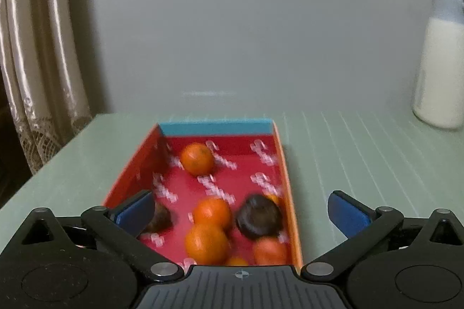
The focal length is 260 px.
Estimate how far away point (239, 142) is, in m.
0.367
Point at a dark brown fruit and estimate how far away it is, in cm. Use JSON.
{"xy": [259, 217], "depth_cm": 23.8}
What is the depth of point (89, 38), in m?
0.551
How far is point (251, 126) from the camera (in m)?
0.357
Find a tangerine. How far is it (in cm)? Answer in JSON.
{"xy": [206, 241], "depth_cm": 20.2}
